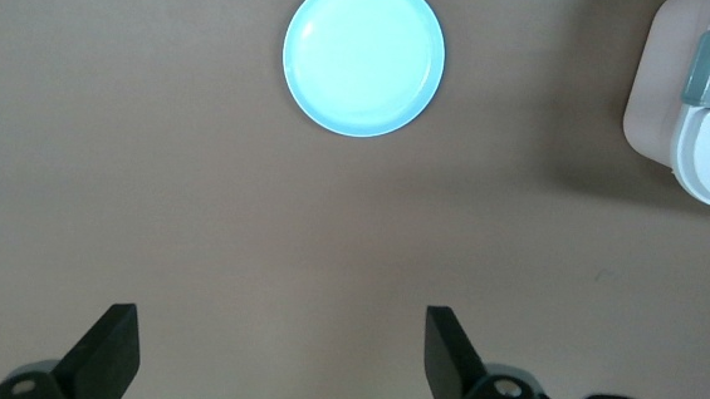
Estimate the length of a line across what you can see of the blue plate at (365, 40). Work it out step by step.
True size ≈ 18.7 cm
Edges: (283, 55), (444, 55)
Size in the image = 444 - 283 = 161 px
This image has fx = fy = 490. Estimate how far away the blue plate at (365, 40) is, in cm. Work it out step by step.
Distance from the camera = focal length · true size / size in the image = 490 · 18.7 / 161 = 56.9 cm
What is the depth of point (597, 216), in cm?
60.3
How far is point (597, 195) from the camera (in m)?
0.60
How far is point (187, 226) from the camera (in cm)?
64.0
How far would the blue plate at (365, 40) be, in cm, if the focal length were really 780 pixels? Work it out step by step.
Distance from the camera = focal length · true size / size in the image = 780 · 18.7 / 161 = 90.6 cm
